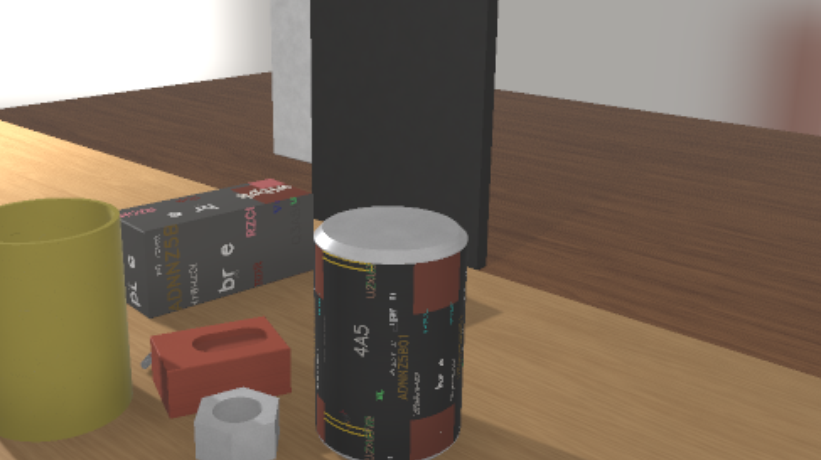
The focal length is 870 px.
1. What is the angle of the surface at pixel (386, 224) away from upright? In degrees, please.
~90°
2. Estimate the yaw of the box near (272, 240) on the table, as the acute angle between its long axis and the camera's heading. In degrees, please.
~46°
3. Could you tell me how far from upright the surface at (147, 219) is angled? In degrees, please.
~90°
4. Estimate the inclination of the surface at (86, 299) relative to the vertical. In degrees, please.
~0°
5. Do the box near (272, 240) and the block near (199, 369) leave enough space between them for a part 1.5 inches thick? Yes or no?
yes
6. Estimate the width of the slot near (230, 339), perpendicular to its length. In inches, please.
~0.9 inches
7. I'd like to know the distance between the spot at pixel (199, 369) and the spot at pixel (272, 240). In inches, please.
~7.1 inches
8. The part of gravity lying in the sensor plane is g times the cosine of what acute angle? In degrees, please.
~19°
